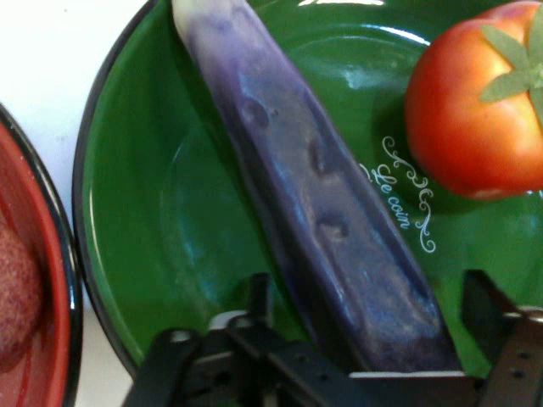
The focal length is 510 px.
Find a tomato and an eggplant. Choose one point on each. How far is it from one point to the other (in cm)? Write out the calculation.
Tomato: at (475, 102), depth ≈ 17.4 cm
Eggplant: at (322, 195), depth ≈ 18.3 cm
Gap across the image ≈ 5.9 cm
Depth gap = 18.3 - 17.4 = 0.9 cm
Straight-line distance = √(gap across the image² + depth gap²) = √(5.9² + 0.9²) = 6.0 cm
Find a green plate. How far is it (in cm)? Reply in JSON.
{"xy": [170, 213], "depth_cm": 21.0}
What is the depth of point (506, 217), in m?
0.227
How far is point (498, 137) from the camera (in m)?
0.173
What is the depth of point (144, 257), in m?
0.195
